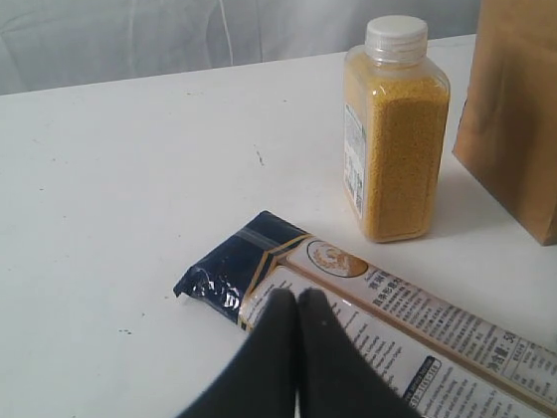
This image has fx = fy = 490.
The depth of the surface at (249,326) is 12.1 in.
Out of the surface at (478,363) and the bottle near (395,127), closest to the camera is the surface at (478,363).
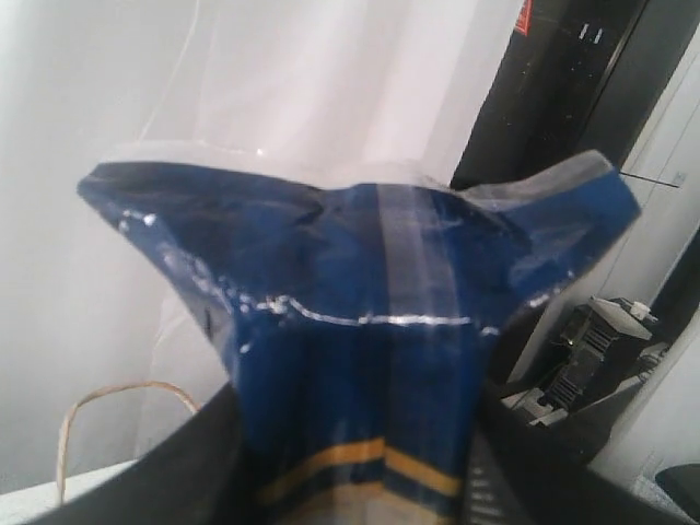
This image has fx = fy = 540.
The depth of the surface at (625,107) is 90.1 in.
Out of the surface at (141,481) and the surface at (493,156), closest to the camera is the surface at (141,481).
